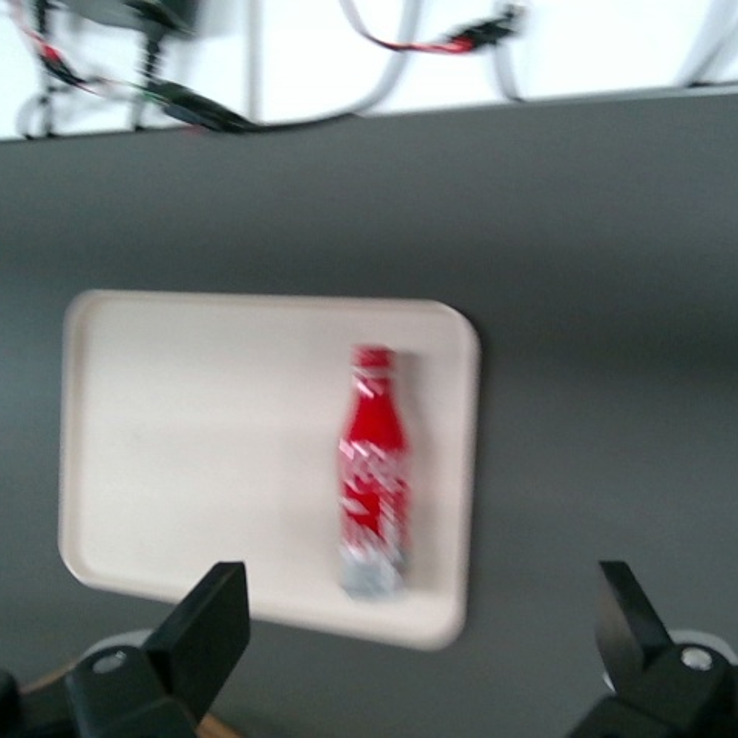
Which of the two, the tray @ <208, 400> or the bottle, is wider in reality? tray
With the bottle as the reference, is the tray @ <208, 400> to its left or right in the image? left
